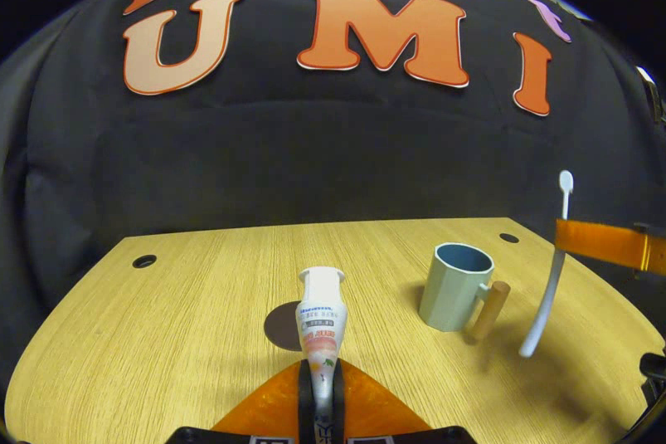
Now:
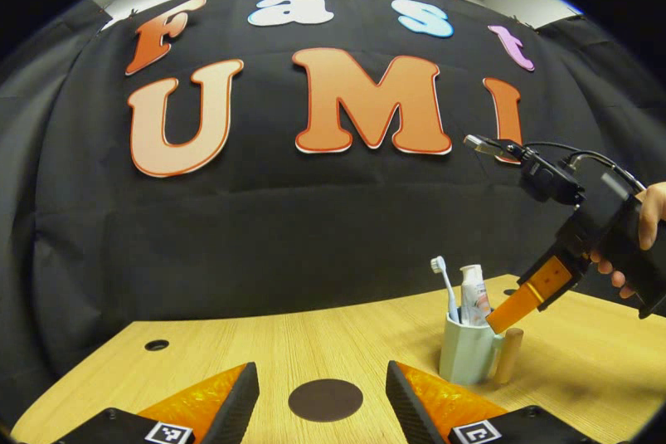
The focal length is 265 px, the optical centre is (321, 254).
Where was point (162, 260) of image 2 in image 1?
[153, 176]
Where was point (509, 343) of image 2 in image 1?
[493, 297]
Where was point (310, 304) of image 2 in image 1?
[301, 222]
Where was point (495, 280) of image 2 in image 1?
[494, 220]
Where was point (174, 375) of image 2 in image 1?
[158, 293]
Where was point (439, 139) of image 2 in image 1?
[457, 73]
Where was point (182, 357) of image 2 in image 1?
[167, 273]
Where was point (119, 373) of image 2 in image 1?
[106, 296]
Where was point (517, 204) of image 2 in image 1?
[530, 153]
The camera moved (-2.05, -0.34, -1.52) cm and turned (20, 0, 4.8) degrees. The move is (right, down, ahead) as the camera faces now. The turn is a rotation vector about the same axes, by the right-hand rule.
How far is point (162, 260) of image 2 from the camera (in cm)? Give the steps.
Match in image 1: (153, 176)
Lens distortion: too large to triangulate
Depth by eye ~ 55.6 cm
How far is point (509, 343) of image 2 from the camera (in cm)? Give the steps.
Match in image 1: (493, 297)
Lens distortion: too large to triangulate
Depth by eye ~ 24.6 cm
